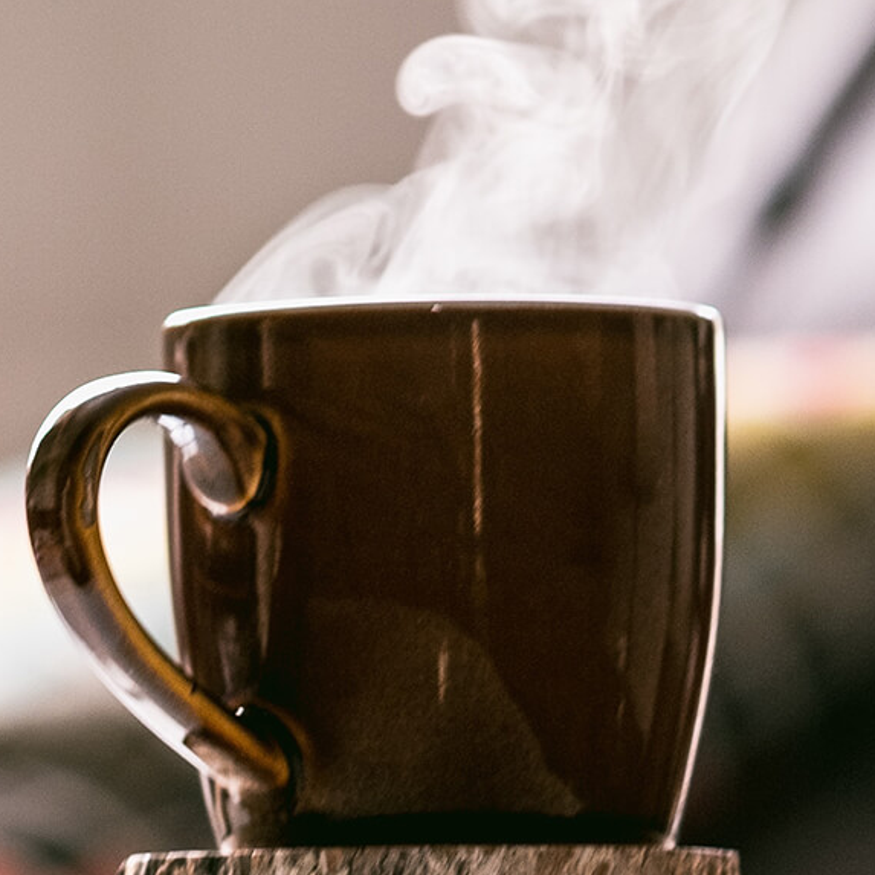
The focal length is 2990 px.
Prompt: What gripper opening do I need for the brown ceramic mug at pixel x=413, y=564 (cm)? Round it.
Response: 9 centimetres

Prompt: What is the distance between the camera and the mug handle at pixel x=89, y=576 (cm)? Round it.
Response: 47 centimetres

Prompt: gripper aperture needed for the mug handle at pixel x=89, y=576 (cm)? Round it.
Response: 4 centimetres

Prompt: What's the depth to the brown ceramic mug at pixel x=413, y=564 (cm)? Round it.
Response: 49 centimetres

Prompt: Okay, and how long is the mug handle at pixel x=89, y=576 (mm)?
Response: 67 millimetres

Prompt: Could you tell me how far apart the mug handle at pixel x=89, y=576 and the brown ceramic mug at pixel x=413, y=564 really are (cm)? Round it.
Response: 6 centimetres

